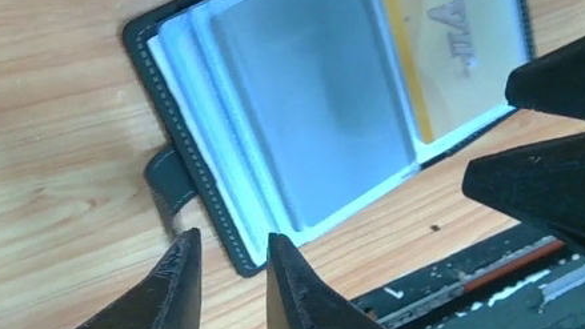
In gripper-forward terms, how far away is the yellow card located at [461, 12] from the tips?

10.7cm.

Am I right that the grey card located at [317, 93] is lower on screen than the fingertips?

No.

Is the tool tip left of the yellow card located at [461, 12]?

Yes.

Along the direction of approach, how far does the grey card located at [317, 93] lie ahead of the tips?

7.0cm.

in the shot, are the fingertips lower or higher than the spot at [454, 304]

Higher.

